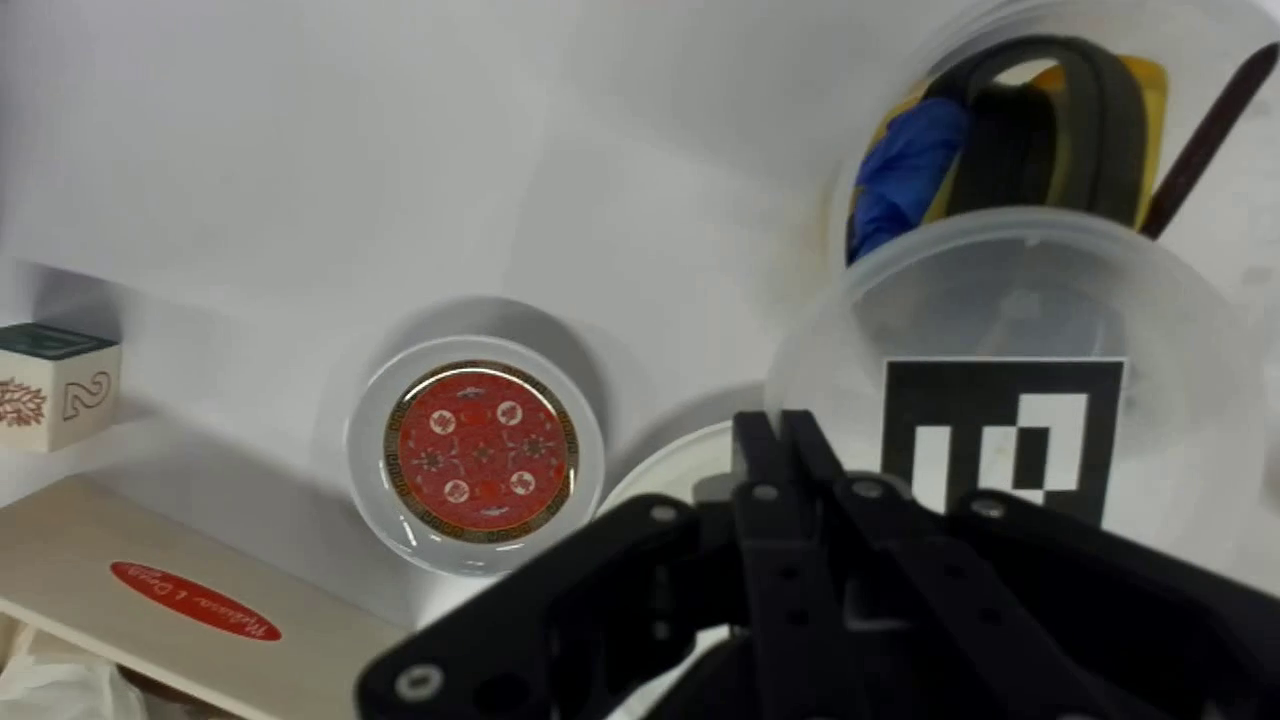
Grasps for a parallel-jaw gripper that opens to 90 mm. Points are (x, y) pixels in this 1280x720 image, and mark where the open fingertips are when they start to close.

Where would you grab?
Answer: [[373, 358], [556, 537]]

